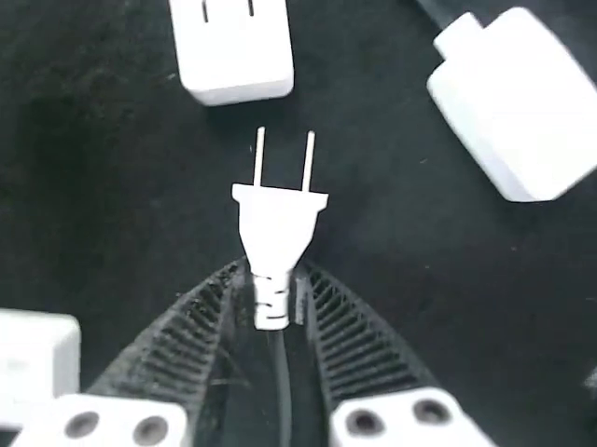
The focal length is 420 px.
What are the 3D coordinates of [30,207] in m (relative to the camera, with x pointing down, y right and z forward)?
(-0.003, -0.082, 0.133)

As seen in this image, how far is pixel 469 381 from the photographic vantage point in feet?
0.469

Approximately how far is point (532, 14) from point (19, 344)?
0.180 m

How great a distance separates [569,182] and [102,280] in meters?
0.141

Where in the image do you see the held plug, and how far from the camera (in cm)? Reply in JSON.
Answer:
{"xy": [279, 219], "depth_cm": 10.3}

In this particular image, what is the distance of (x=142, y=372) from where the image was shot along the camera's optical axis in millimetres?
81

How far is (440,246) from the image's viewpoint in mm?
137

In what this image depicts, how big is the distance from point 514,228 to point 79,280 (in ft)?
0.460

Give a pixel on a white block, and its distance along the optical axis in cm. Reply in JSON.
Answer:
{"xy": [518, 98], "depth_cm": 11.5}

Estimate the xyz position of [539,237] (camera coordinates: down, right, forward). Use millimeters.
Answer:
(6, 80, 138)

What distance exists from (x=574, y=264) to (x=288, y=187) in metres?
0.097

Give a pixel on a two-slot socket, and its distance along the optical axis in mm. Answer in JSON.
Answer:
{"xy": [233, 51], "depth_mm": 109}

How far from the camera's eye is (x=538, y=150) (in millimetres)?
116

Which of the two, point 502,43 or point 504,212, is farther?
point 504,212

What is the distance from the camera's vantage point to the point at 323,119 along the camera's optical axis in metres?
0.132

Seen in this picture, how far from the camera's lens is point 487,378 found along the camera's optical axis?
14.3 centimetres

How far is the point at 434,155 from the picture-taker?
0.439ft

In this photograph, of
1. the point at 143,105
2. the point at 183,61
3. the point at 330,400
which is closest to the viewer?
the point at 330,400

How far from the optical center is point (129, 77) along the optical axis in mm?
129

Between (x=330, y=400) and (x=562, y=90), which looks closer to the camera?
(x=330, y=400)
